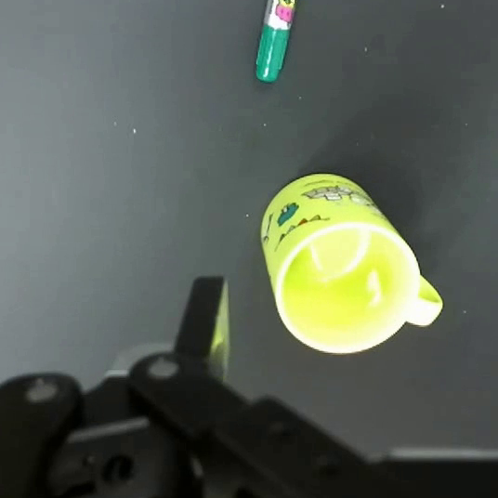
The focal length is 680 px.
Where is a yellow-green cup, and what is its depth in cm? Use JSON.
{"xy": [350, 288], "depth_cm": 47.4}
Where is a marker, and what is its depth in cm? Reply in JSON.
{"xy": [271, 45], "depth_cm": 42.0}
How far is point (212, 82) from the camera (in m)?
0.439
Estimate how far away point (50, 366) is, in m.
0.500
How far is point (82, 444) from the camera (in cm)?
10.8
